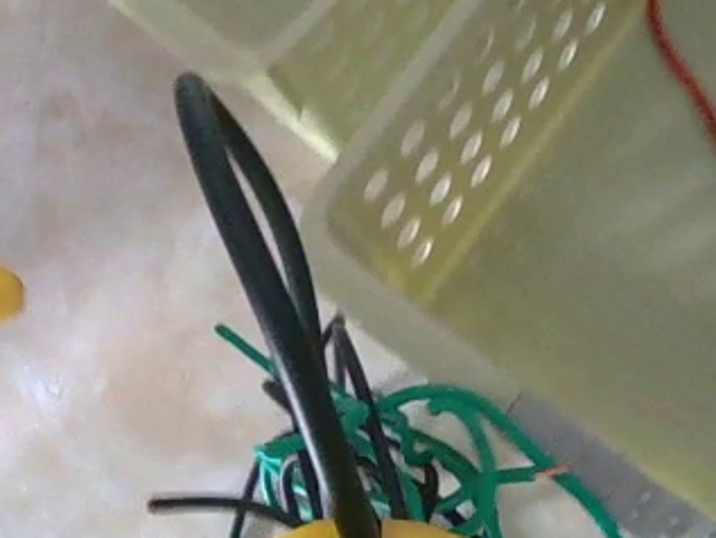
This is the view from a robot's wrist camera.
**Question:** Say which is more distant from the camera: the point at column 461, row 224 or the point at column 7, row 150. Answer in a sentence.
**Answer:** Out of the point at column 461, row 224 and the point at column 7, row 150, the one further from the camera is the point at column 7, row 150.

**Question:** the point at column 177, row 197 further than 200 millimetres from cam
**Answer:** Yes

**Question:** From this vantage point, how far off is the point at column 19, row 491, in mm? Answer in a sentence.
**Answer:** The point at column 19, row 491 is at a depth of 294 millimetres.

